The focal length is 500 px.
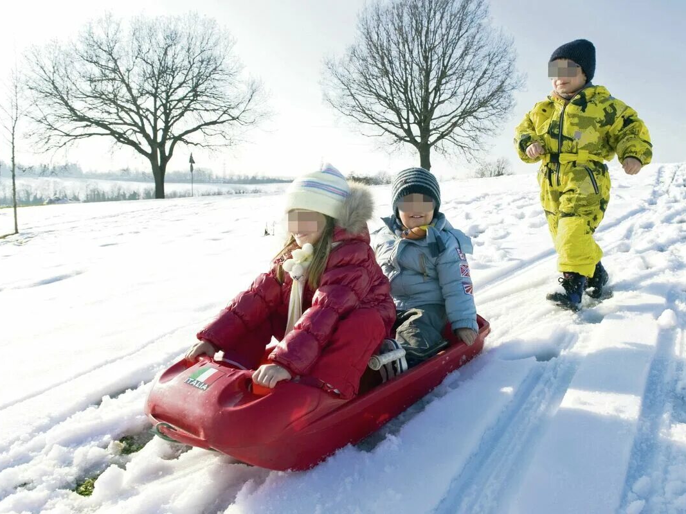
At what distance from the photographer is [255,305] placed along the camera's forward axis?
7.18 feet

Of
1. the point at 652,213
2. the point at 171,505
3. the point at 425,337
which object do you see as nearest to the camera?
the point at 171,505

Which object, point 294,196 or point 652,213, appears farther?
point 652,213

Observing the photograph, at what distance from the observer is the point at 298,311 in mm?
2088

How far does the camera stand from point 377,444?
1.77 metres

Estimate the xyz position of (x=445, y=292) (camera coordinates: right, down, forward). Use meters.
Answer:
(0.51, 0.17, 2.42)

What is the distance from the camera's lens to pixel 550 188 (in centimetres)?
316

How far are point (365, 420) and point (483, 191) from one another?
8.60 m

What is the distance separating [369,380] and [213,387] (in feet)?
2.30

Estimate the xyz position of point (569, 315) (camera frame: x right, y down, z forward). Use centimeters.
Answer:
(130, 34, 280)

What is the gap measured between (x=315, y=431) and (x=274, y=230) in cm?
103

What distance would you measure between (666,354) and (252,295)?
6.12 feet

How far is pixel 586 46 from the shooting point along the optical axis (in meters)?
2.95

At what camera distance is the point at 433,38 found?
18363 millimetres

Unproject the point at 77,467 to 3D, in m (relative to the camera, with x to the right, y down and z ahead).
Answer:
(-0.93, 0.73, 1.76)

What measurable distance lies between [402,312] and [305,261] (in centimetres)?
71

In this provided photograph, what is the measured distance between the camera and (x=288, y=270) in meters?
2.07

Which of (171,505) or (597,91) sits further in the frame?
(597,91)

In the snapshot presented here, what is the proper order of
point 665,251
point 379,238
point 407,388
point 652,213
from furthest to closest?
point 652,213 → point 665,251 → point 379,238 → point 407,388

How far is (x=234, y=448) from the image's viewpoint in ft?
4.85

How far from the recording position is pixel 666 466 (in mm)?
1450

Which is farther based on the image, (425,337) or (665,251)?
(665,251)

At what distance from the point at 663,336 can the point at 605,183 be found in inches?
41.5
